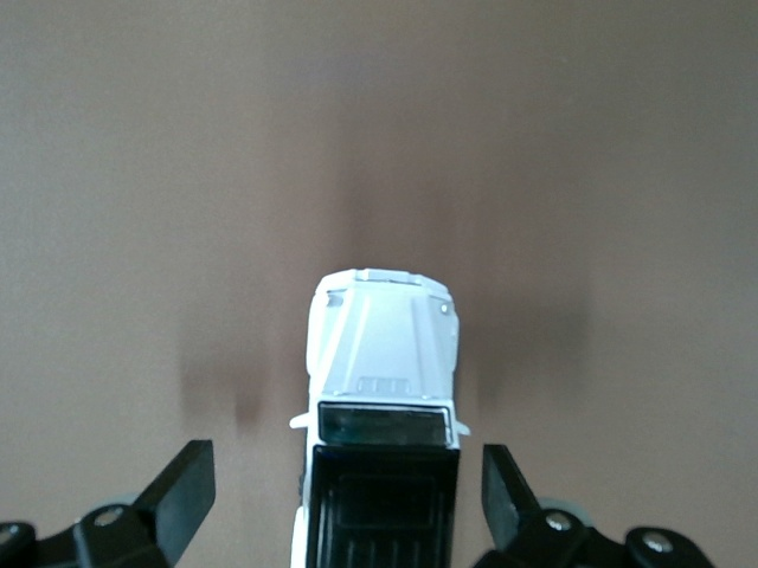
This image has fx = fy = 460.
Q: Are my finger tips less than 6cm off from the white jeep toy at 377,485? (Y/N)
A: Y
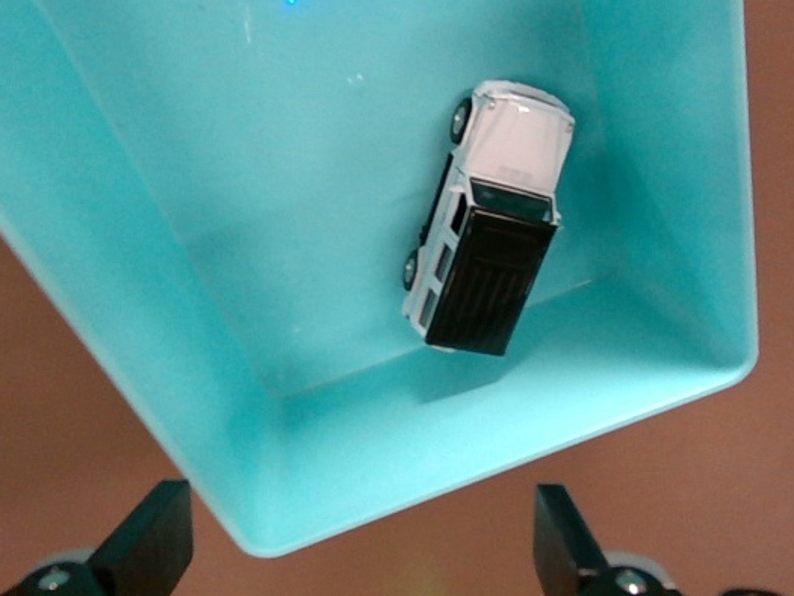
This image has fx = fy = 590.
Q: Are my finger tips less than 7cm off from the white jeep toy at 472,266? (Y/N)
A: N
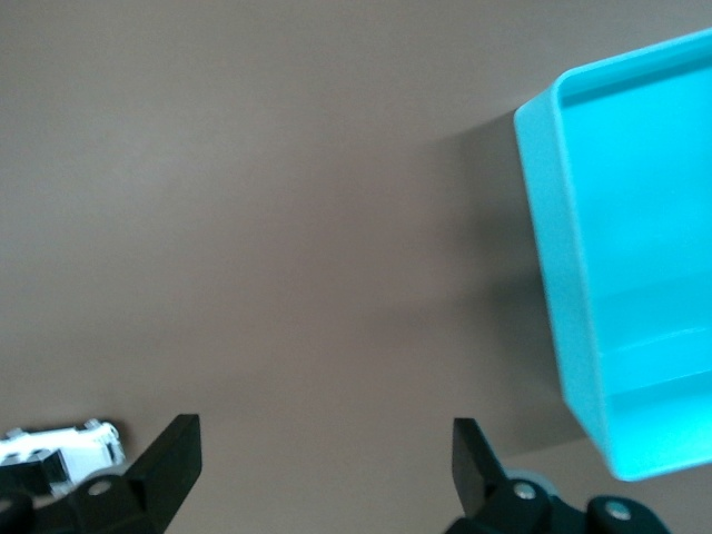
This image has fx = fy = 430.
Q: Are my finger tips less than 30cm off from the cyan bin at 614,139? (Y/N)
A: N
